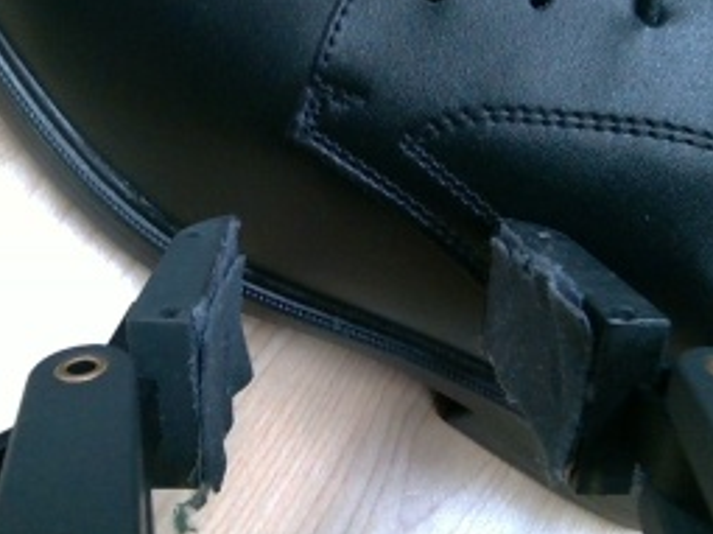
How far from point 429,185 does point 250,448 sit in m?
0.080

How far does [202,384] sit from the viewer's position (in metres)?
0.075

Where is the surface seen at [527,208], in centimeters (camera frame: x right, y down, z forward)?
(2.6, -0.9, 9.5)

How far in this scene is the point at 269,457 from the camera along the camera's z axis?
0.468ft

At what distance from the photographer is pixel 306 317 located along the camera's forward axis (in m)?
0.144

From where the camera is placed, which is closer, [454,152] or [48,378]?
[48,378]

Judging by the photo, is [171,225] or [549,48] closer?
[549,48]

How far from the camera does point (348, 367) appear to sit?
15.9 cm

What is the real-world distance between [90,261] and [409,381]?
0.287 ft

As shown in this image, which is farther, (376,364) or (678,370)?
(376,364)

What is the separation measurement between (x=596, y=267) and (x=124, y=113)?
3.86 inches

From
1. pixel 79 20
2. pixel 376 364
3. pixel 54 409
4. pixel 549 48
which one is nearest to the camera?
pixel 54 409

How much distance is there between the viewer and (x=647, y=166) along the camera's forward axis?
0.295ft

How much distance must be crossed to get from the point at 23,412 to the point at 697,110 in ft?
0.311

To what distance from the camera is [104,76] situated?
124 millimetres

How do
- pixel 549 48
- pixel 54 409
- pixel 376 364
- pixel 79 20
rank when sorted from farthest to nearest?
1. pixel 376 364
2. pixel 79 20
3. pixel 549 48
4. pixel 54 409

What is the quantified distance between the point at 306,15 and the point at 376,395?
0.095m

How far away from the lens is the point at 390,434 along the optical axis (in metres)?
0.158

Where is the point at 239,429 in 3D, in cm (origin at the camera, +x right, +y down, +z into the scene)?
(-2.8, 3.8, 14.2)

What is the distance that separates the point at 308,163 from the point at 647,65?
5.2cm

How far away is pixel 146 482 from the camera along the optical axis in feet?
0.207

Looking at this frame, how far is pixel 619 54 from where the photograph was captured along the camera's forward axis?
9.1cm

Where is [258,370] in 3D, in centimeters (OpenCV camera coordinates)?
(-2.4, 2.5, 14.9)
